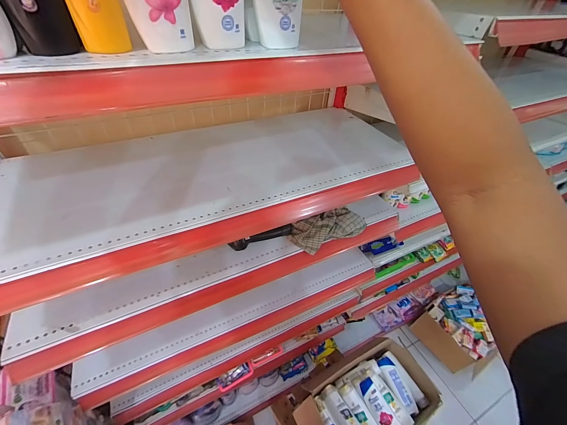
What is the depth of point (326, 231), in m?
0.617
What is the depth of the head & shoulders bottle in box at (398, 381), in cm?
88.9
